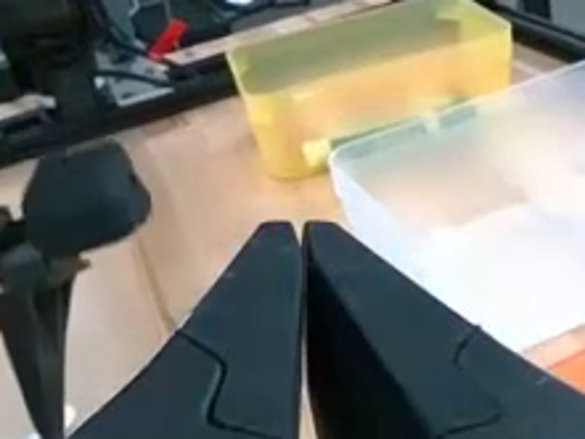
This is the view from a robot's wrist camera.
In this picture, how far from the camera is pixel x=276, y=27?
0.890 m
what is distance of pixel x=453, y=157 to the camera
0.481 m
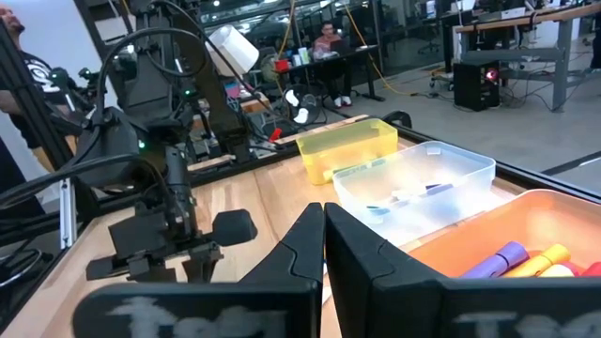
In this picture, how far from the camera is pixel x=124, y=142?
0.283 m
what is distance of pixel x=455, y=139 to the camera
2.660 m
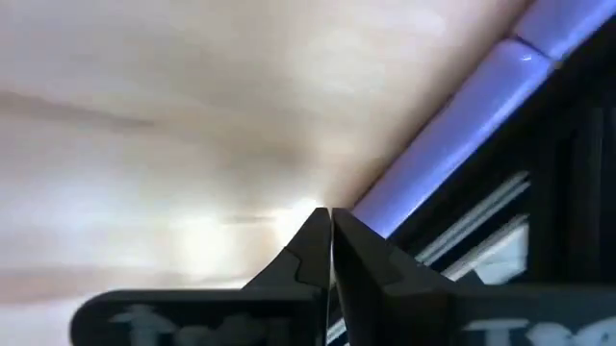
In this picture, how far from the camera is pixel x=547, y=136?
0.107 m
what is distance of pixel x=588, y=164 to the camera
0.100 m
